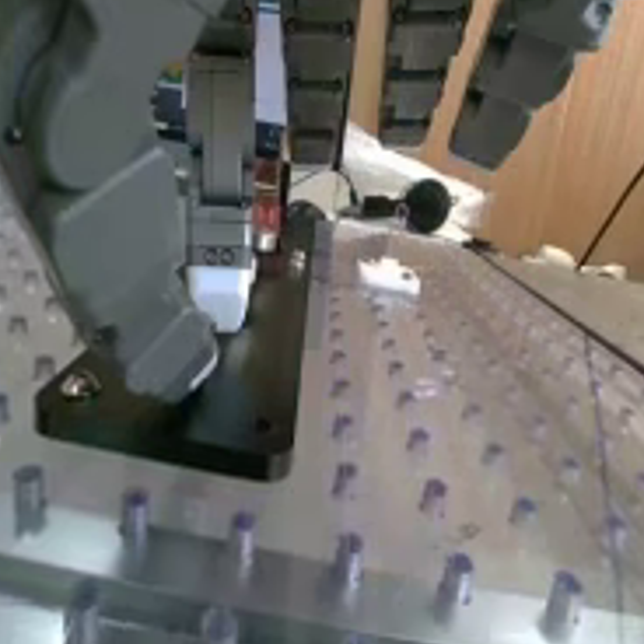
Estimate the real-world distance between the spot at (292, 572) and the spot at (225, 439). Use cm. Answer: 3.4 cm
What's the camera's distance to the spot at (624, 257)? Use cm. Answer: 296.0 cm
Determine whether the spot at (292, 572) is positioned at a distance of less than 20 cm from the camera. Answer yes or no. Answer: yes
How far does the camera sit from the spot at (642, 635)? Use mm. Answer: 104 mm
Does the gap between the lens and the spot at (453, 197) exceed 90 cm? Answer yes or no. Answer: yes
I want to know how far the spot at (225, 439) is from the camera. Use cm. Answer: 12.3 cm
